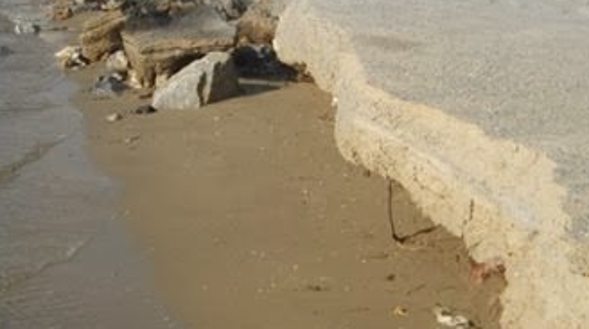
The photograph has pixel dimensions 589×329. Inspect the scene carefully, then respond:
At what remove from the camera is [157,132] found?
7.67 metres

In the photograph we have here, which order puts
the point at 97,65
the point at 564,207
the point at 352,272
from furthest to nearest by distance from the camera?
the point at 97,65 > the point at 352,272 > the point at 564,207

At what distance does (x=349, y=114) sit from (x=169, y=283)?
4.66ft

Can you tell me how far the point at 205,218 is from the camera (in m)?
6.33

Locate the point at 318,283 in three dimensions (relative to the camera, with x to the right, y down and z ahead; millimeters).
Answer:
(107, 532, 5539)

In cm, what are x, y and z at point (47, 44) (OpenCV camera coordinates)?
(-208, -101, 1011)

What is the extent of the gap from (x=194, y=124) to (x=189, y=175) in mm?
856

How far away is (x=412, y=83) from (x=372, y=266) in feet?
3.63

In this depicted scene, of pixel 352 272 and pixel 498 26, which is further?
pixel 498 26

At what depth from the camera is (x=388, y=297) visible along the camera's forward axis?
5.37m

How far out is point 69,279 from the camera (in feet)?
18.4

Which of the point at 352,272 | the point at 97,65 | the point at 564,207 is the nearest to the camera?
the point at 564,207

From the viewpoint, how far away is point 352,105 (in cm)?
638

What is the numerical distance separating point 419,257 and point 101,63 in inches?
173

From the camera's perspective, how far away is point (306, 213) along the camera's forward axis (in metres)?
6.30

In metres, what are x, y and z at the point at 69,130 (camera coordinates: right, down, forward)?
(-1.46, -0.22, 7.80)

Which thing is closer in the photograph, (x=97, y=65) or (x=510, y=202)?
(x=510, y=202)

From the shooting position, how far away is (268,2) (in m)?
9.79

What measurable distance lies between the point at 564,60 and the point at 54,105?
136 inches

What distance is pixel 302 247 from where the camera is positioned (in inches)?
233

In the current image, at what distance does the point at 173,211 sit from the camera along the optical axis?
6447 millimetres

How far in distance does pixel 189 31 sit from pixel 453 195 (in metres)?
4.00
